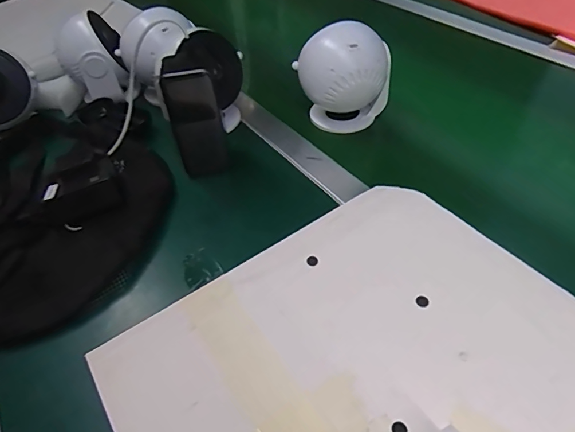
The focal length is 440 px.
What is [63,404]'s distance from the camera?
33.7cm

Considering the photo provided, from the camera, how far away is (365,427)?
0.308 meters

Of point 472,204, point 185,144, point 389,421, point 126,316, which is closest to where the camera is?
point 389,421

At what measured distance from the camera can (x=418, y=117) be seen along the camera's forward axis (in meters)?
1.326

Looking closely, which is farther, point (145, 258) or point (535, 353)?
point (145, 258)

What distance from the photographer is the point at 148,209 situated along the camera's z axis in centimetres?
46.3

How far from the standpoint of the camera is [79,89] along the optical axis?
2.100 ft

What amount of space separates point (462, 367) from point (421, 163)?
1.107m

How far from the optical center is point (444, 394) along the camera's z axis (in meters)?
0.321

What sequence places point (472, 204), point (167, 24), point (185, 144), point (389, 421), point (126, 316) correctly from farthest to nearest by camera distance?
point (472, 204) → point (167, 24) → point (185, 144) → point (126, 316) → point (389, 421)

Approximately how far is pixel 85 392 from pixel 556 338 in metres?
0.363

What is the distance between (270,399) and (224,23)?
53.37 inches

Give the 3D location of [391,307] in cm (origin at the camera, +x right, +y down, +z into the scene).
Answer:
(8.8, 7.7, 37.9)

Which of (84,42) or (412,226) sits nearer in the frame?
(412,226)

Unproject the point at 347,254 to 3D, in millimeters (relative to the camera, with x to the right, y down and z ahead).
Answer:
(56, 36, 419)

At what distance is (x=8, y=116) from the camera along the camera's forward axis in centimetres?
57.8

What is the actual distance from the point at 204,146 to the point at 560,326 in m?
0.372

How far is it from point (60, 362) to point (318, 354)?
0.210 metres

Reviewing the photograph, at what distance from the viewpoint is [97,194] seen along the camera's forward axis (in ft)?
1.521

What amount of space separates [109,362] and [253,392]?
4.77 inches

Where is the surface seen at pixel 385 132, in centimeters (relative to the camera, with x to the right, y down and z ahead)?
(30.6, -26.1, 138.8)

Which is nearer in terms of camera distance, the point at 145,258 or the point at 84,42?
the point at 145,258

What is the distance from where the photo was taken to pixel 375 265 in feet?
1.343
